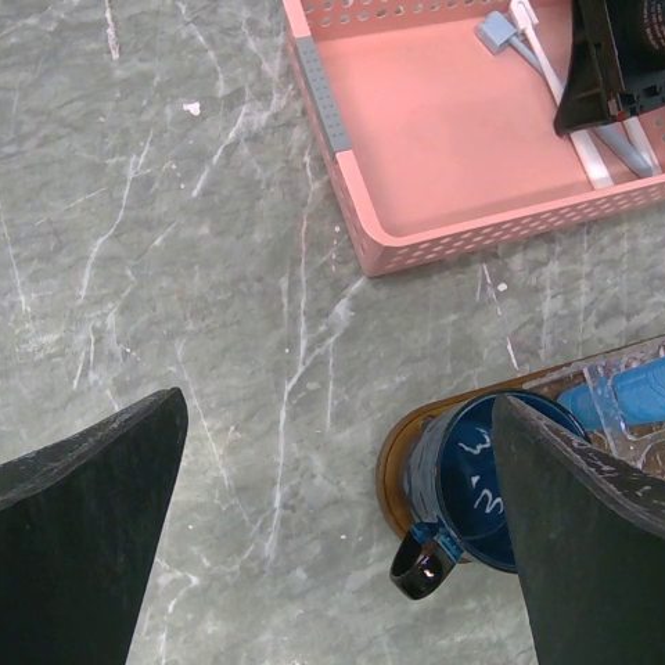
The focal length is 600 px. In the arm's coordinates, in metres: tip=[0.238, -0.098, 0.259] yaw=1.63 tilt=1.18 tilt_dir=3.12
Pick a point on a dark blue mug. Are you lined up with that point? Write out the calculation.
Dark blue mug: pixel (446, 539)
Spot straight below the gripper: (276, 469)
Offset right in the picture ≈ 0.075 m
Offset up in the picture ≈ -0.037 m
Picture right, in the arm's axes = (cos(yaw), sin(yaw)) = (cos(1.63), sin(1.63)) = (-0.059, 0.998)
Picture up, in the arm's axes = (-sin(yaw), cos(yaw)) = (-0.998, -0.059)
Move = offset right * picture right + offset up * picture up = 0.075 * (-0.059, 0.998) + (-0.037) * (-0.998, -0.059) = (0.033, 0.077) m
New position = tip + move = (0.238, -0.098) + (0.033, 0.077) = (0.271, -0.021) m
Length of the move = sqrt(0.033^2 + 0.077^2) = 0.084 m
Lined up (within 0.02 m)? 0.084 >= 0.02, so no
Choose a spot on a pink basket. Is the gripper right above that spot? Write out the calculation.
Pink basket: pixel (459, 179)
Spot straight below the gripper: (276, 469)
Offset right in the picture ≈ 0.124 m
Offset up in the picture ≈ 0.217 m
Picture right, in the arm's axes = (cos(yaw), sin(yaw)) = (cos(1.63), sin(1.63)) = (-0.059, 0.998)
Picture up, in the arm's axes = (-sin(yaw), cos(yaw)) = (-0.998, -0.059)
Move = offset right * picture right + offset up * picture up = 0.124 * (-0.059, 0.998) + 0.217 * (-0.998, -0.059) = (-0.224, 0.111) m
New position = tip + move = (0.238, -0.098) + (-0.224, 0.111) = (0.014, 0.013) m
Length of the move = sqrt((-0.224)^2 + 0.111^2) = 0.250 m
Lined up (within 0.02 m)? 0.250 >= 0.02, so no
